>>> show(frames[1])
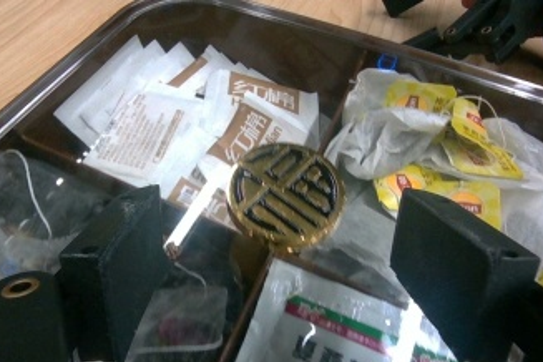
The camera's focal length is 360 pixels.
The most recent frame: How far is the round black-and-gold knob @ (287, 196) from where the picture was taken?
9.6 centimeters
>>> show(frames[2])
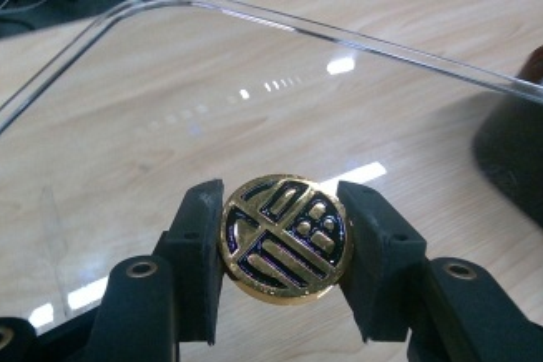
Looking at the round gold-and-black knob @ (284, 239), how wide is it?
3.2 centimeters
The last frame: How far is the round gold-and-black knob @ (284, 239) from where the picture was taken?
8.7 centimeters
